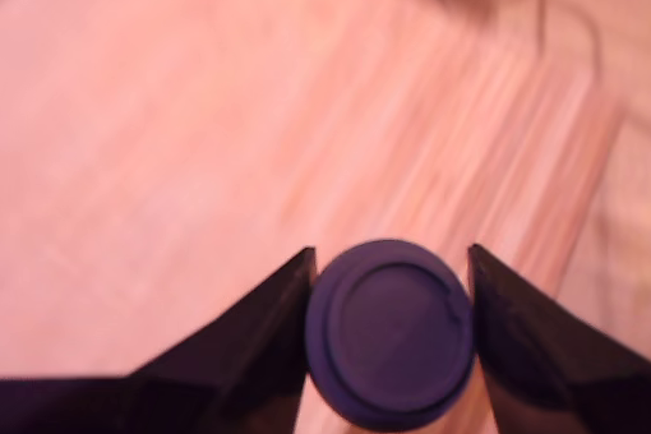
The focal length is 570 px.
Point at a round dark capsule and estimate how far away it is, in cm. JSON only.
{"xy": [391, 331], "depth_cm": 10.8}
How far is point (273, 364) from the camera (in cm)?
9.3
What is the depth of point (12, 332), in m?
0.190
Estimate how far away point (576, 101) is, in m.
0.255
